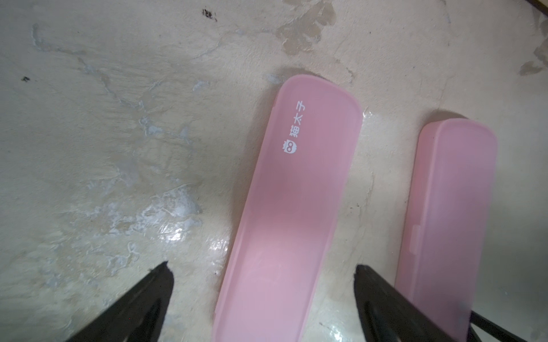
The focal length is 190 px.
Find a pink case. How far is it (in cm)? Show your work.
Position in the image: (288, 222)
Edges: (245, 203), (334, 229)
Size in the image = sqrt((334 - 245)**2 + (229 - 203)**2) = 93 px
True size ~ 7.5 cm
Depth = focal length * true size / size in the image = 190 * 7.5 / 93 = 15.3 cm
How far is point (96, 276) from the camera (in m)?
0.142
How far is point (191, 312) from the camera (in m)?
0.156
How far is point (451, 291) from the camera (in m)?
0.183
